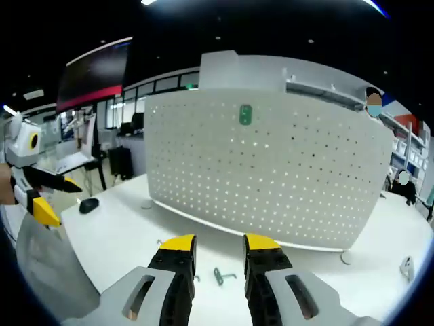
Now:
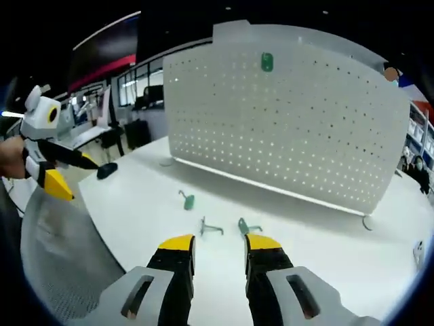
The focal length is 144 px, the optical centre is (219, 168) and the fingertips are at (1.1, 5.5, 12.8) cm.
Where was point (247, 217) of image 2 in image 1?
[221, 266]
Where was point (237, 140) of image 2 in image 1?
[213, 189]
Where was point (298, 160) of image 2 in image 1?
[275, 202]
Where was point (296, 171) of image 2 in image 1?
[274, 212]
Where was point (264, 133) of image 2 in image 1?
[240, 182]
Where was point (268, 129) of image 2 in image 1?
[245, 177]
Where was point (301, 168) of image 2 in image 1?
[278, 210]
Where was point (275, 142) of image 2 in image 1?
[252, 189]
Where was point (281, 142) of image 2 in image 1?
[258, 188]
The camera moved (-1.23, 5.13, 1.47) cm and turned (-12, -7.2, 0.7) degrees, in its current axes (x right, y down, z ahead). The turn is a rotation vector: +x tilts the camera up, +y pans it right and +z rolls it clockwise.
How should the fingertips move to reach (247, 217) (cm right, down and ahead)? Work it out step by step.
Same point in image 1: (221, 266)
Lens distortion: too large to triangulate
Depth: about 29.2 cm
Right of the camera: about 6.0 cm
Down from the camera: about 10.6 cm
Offset = (right, down, depth) - fingertips = (6.0, 10.6, 29.2) - (1.1, 5.5, 12.8) = (4.9, 5.1, 16.4) cm
Is that point where the fingertips would close? no
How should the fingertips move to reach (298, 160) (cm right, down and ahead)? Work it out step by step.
Same point in image 1: (275, 202)
Lens distortion: too large to triangulate
Depth: about 30.0 cm
Right of the camera: about 18.2 cm
Down from the camera: about -1.8 cm
Offset = (right, down, depth) - fingertips = (18.2, -1.8, 30.0) - (1.1, 5.5, 12.8) = (17.1, -7.3, 17.2) cm
Is that point where the fingertips would close? no
